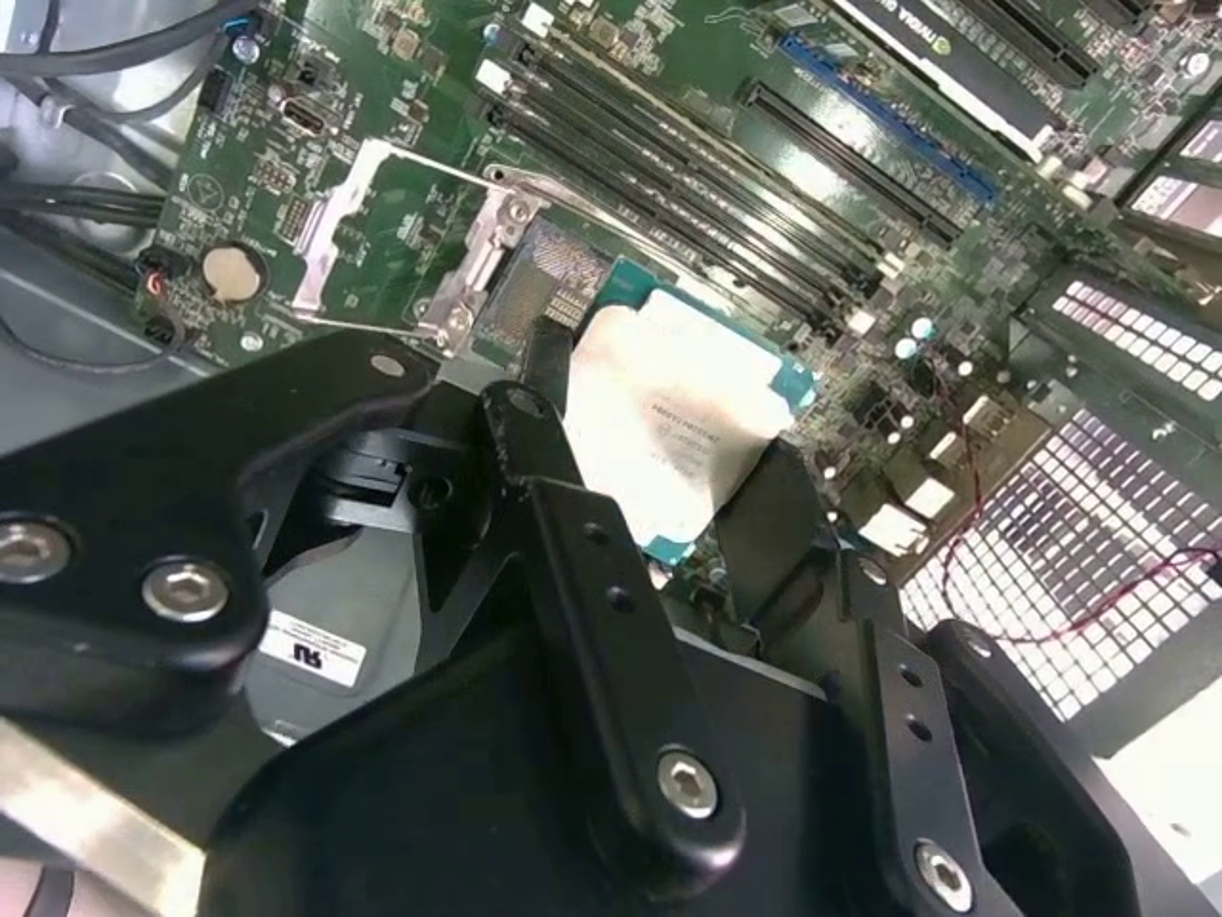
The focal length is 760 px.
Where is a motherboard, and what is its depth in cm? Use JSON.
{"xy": [863, 176], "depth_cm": 26.1}
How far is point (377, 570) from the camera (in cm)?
26.1
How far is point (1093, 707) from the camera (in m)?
0.208
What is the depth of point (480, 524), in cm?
10.3
